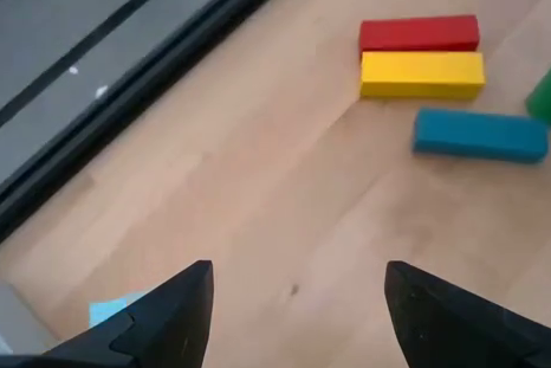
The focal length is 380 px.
Query: To push the red bar at 441,33 toward the gripper, which side of it should your hand go on, left or right, as seen from the camera?
A: left
B: right
Result: B
Query: Which is nearer to bumping into the bottom border of the picture: the teal block at 462,134 or the red bar at 441,33?
A: the teal block
B: the red bar
Result: A
Query: In OpenGL-style texture coordinates with v = 0 at the bottom of the image, which has the greater v, the yellow bar at 402,75 or the teal block at 462,134?
A: the yellow bar
B: the teal block
Result: A
